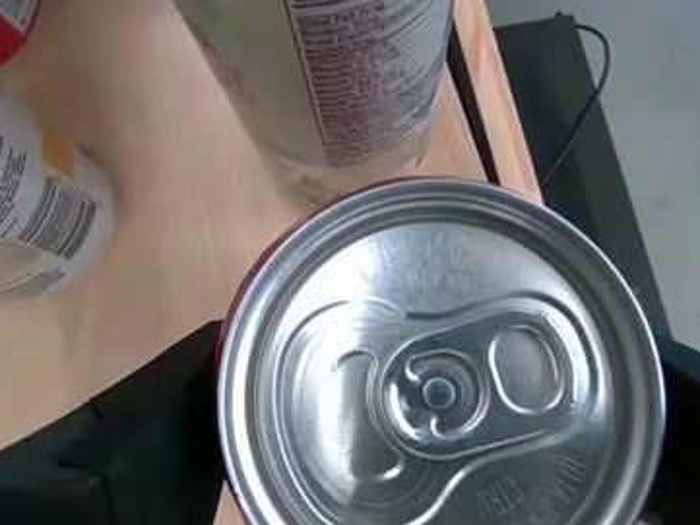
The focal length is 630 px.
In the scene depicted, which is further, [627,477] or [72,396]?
[72,396]

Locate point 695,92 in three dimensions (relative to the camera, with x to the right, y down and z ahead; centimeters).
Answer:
(71.6, -35.3, 125.3)

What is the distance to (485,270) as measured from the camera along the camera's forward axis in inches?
3.39

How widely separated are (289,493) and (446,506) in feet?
0.066

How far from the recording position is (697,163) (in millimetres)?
1229

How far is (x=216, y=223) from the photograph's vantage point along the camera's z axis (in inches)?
8.26

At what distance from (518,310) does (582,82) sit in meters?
0.795

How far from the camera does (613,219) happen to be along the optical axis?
30.62 inches

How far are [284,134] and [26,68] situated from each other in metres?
0.135

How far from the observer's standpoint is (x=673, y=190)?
122.4 centimetres

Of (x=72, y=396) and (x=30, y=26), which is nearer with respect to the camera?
(x=72, y=396)

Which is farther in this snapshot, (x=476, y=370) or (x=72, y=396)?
(x=72, y=396)

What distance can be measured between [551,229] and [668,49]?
4.661 feet

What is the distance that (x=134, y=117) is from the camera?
219 mm

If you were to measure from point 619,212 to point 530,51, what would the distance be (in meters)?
0.238

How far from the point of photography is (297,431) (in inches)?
3.22

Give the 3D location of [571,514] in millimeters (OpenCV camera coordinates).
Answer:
(29, 32, 80)

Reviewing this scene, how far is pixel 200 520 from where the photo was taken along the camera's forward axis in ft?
0.288

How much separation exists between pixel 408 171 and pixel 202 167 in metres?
0.071

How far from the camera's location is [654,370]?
0.269 feet

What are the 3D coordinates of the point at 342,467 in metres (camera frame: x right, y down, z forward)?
(-0.001, 0.026, 0.082)

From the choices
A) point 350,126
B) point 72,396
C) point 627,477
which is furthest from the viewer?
point 72,396

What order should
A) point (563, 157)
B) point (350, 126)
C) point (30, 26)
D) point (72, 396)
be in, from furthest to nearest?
point (563, 157) > point (30, 26) > point (72, 396) > point (350, 126)
